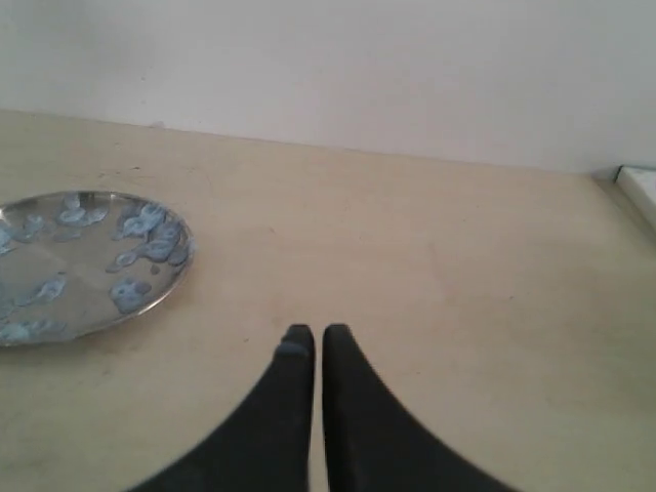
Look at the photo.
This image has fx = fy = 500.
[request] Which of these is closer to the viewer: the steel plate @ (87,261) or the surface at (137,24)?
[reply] The steel plate @ (87,261).
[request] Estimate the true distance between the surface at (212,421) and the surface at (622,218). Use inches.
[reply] 20.7 inches.
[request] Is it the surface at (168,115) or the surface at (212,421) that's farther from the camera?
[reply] The surface at (168,115).
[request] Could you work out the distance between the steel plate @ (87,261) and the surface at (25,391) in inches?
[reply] 5.4 inches.
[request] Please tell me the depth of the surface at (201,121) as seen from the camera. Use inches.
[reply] 27.0 inches.
